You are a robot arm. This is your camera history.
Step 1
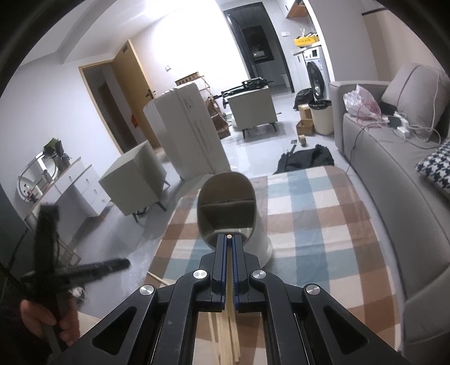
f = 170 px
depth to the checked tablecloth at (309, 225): 36.9 centimeters
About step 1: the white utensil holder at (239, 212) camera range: 29.1 centimeters
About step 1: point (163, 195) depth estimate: 146.0 centimeters
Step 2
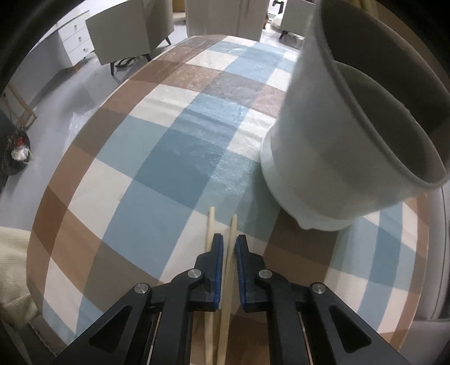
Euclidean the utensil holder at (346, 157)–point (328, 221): 6.9 centimeters
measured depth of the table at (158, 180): 13.8 centimeters
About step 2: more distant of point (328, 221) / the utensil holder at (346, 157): point (328, 221)
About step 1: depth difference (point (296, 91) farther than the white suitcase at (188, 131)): 178.7 centimeters
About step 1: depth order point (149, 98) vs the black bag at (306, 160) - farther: point (149, 98)
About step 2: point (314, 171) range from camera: 8.7 centimeters
